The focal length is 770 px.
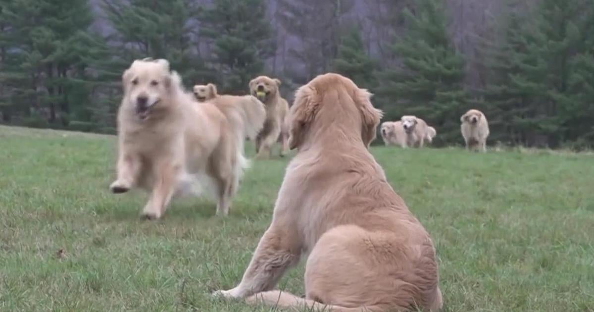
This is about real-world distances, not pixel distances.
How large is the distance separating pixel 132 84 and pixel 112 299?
359cm

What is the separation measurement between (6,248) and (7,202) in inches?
69.8

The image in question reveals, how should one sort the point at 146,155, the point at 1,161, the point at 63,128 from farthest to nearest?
the point at 63,128, the point at 1,161, the point at 146,155

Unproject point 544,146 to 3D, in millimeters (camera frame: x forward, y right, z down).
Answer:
(30891, 9995, -369)

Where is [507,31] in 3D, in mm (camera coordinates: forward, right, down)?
(33875, 9297, -5486)

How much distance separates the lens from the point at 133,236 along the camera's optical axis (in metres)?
5.45

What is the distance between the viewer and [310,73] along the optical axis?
1462 inches

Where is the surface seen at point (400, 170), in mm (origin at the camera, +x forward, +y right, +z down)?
(11805, 1599, 218)

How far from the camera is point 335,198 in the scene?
147 inches

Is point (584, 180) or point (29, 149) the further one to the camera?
point (29, 149)

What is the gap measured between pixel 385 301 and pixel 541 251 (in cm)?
237

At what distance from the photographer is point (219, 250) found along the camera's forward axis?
199 inches

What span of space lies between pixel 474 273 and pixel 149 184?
130 inches

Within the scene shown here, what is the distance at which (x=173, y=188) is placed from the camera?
668cm

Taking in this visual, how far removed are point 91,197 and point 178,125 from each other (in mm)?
1113

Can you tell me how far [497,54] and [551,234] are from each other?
95.7ft

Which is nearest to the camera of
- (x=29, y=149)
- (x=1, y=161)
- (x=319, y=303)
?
(x=319, y=303)

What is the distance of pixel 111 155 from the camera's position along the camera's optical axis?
12703 mm

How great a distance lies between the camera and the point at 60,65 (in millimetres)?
34594

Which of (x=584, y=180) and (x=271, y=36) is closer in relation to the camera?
(x=584, y=180)

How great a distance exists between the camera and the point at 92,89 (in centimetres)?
3478

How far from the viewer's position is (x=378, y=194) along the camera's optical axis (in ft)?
12.3
